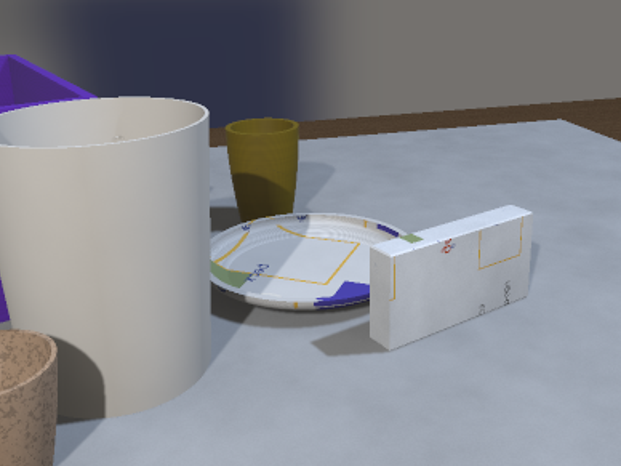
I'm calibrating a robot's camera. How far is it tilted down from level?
22°
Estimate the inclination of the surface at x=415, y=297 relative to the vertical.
0°
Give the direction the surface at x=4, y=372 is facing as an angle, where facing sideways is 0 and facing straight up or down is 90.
8°
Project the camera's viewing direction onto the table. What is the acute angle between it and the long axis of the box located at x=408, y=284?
58°
